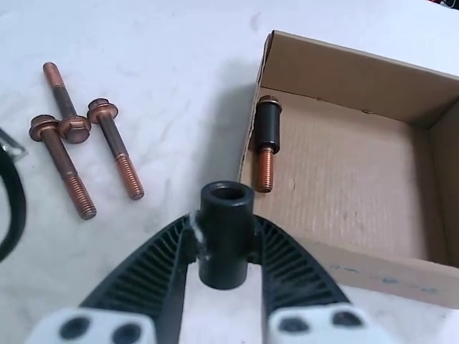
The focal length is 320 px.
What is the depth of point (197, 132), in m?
0.244
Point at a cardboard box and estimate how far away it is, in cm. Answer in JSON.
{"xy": [358, 68], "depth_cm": 23.8}
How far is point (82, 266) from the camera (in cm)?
18.2
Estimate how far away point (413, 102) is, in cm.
25.6
